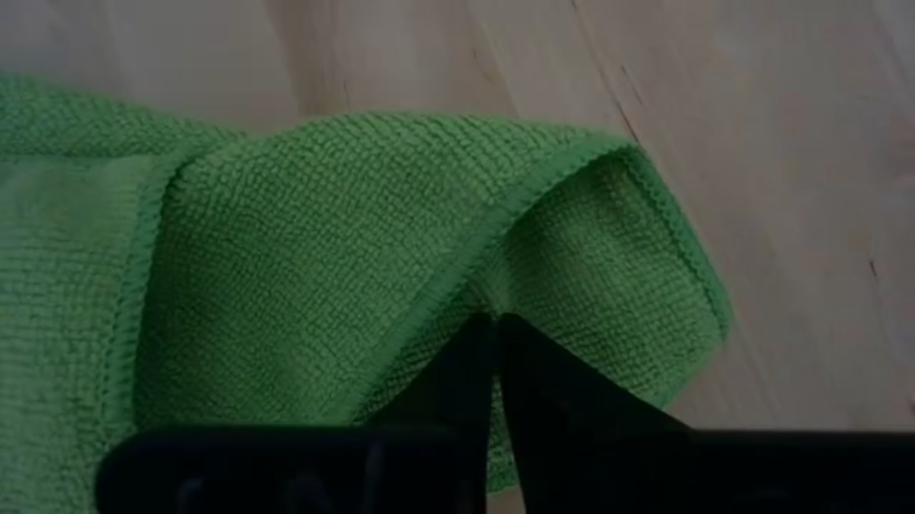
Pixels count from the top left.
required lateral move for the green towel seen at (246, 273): left
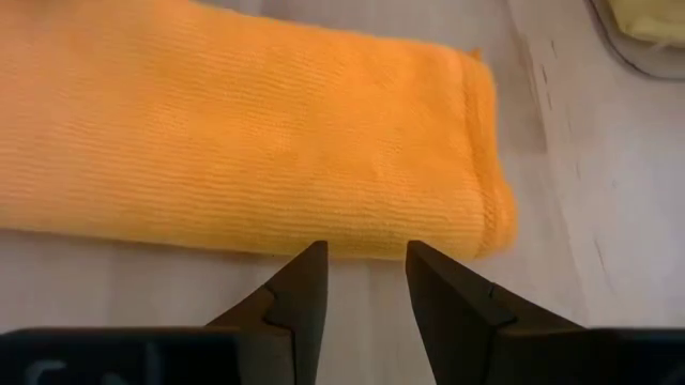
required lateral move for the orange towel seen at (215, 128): left
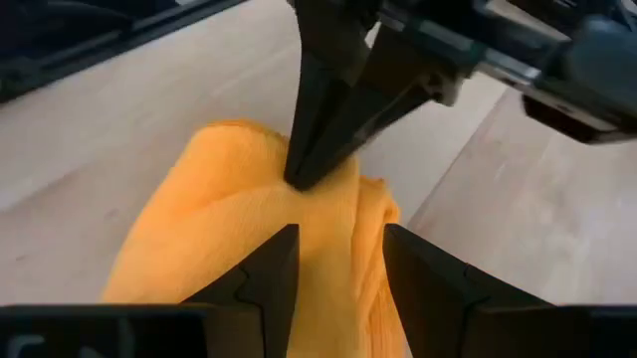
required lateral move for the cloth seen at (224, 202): left
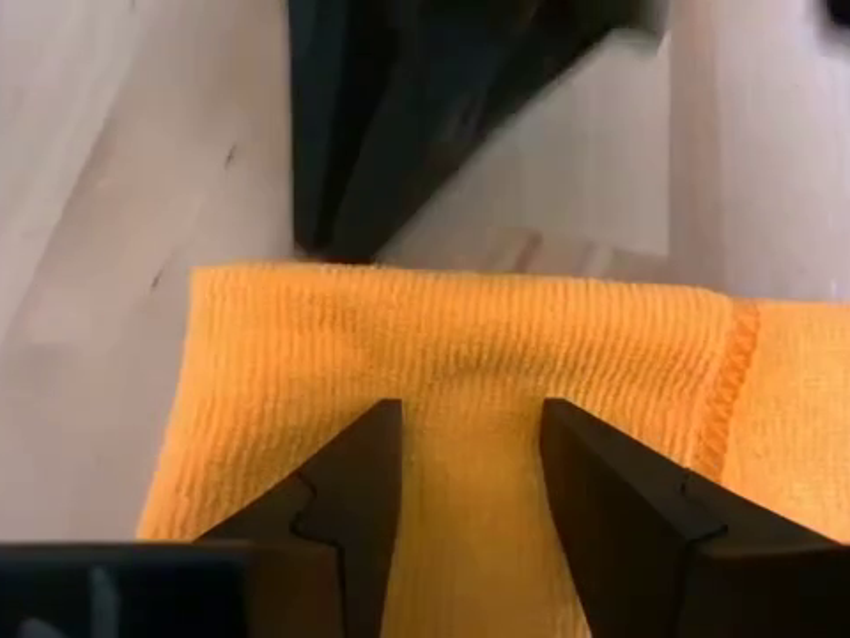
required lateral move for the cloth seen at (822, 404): right
